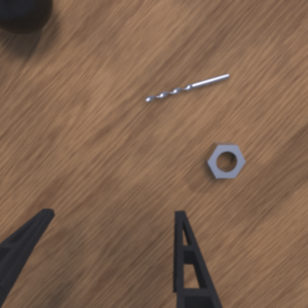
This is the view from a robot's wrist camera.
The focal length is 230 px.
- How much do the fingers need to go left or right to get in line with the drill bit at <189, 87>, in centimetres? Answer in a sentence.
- The lateral offset of the drill bit at <189, 87> from the gripper fingertips is 4.1 cm right.
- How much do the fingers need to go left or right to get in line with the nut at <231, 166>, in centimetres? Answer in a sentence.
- The lateral offset of the nut at <231, 166> from the gripper fingertips is 7.5 cm right.
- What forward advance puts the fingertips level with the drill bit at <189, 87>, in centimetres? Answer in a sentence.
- To be level with the drill bit at <189, 87>, the gripper must still advance 8.3 cm.
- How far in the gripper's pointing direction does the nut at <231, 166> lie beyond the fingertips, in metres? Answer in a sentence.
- Along the gripper's pointing direction, the nut at <231, 166> lies ahead of the fingertips by 0.064 m.
